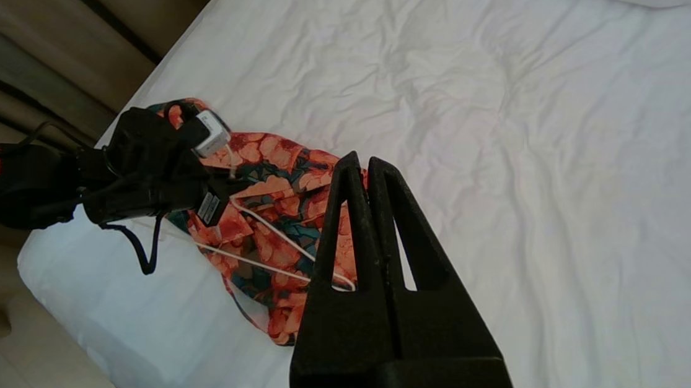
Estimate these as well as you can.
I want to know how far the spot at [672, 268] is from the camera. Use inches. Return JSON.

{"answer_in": 22.2}

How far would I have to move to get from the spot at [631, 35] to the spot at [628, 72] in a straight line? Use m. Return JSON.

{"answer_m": 0.075}

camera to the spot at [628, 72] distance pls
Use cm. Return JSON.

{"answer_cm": 66.3}

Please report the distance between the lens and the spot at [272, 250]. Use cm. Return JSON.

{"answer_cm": 66.8}

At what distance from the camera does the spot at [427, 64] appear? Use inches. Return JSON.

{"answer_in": 29.3}

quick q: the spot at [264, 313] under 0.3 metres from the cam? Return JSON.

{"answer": false}

